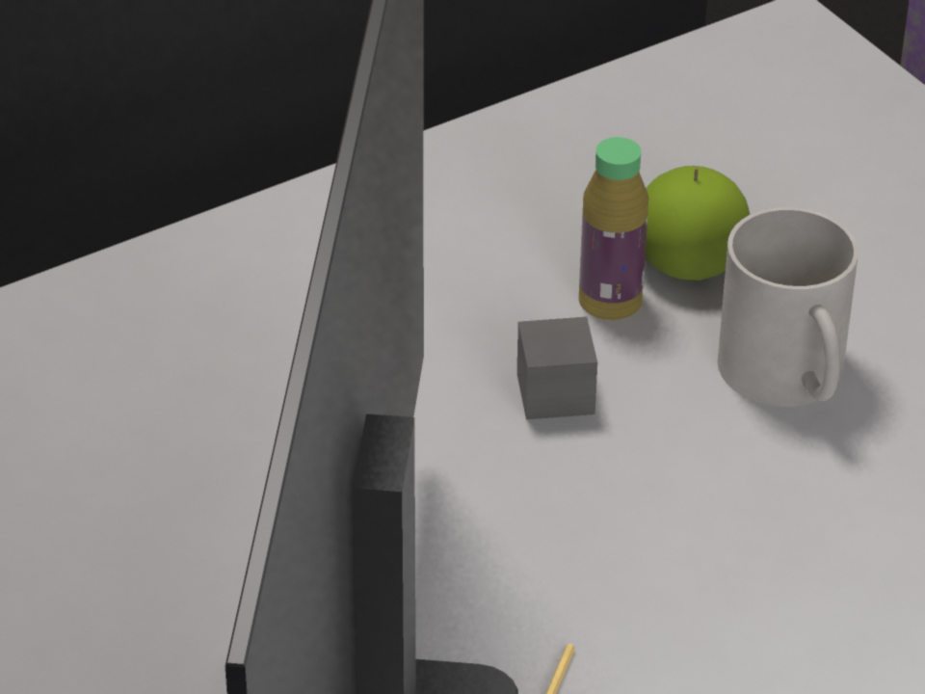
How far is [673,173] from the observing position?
6.331 feet

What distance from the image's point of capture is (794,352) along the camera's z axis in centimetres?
182.6

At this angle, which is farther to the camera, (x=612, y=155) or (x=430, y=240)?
(x=430, y=240)

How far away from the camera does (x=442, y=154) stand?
6.767 ft

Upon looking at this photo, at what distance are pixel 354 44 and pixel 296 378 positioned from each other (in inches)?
40.23

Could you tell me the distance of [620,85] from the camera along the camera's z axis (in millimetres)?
2130

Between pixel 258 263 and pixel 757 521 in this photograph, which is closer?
pixel 757 521

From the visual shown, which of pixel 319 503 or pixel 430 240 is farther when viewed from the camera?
pixel 430 240

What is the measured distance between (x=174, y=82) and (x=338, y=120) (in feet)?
0.55

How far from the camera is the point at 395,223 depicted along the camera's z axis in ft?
5.03

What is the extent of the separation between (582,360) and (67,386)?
34.4 centimetres

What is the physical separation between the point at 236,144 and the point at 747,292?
0.53 meters

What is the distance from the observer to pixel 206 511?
1.78 m

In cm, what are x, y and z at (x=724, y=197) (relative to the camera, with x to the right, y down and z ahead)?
(17.9, -10.2, 191.5)

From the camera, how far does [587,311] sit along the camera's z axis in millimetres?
1928

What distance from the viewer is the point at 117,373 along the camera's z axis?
187.8 cm

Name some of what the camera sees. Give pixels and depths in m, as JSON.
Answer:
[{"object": "cube", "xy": [556, 367], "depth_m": 1.819}, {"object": "bottle", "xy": [614, 232], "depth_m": 1.873}]

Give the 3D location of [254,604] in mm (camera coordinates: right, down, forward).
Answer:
(-81, 101, 1095)
